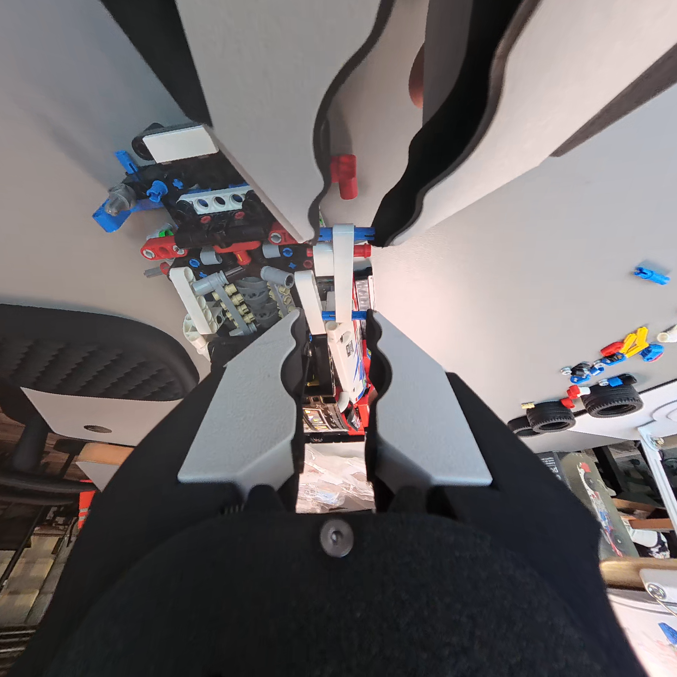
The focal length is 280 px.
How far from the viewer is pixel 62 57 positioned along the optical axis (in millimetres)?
102

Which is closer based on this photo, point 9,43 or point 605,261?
point 9,43

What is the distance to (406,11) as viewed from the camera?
3.60 inches

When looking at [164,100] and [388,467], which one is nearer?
[388,467]

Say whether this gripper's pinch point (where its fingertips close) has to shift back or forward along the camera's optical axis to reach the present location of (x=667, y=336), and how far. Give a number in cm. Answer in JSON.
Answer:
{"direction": "forward", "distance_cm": 6.1}

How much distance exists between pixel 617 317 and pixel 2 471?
111.5 centimetres

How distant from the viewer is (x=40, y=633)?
0.140 ft

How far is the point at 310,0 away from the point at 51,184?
0.575 ft

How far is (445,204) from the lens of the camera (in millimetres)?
77

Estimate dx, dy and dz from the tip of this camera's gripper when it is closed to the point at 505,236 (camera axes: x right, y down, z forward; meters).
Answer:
(0.091, -0.041, 0.003)

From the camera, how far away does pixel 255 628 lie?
0.040m

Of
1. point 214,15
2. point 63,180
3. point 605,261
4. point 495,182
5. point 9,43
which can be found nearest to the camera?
point 214,15

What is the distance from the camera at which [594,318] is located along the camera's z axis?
0.679ft

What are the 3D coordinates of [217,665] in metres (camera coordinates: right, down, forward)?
(-0.016, 0.043, 0.037)

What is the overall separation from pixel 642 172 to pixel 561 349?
0.485 ft

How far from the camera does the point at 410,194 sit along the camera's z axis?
3.13 inches

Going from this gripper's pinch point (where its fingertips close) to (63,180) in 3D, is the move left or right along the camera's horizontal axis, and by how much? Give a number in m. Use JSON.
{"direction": "left", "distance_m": 0.133}

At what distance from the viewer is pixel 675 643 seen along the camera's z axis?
25.4 centimetres

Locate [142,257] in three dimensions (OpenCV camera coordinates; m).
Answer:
(-0.120, -0.049, 0.174)

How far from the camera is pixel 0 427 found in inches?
99.57

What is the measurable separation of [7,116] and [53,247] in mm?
72

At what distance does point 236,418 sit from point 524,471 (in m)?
0.071

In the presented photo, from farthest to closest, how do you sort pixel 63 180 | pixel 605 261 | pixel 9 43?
1. pixel 605 261
2. pixel 63 180
3. pixel 9 43

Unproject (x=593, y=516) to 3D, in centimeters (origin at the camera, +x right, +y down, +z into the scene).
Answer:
(34.8, 24.4, 38.9)

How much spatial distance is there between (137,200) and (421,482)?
0.159 metres

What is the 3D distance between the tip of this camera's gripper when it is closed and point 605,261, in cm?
16.0

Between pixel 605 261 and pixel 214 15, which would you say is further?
pixel 605 261
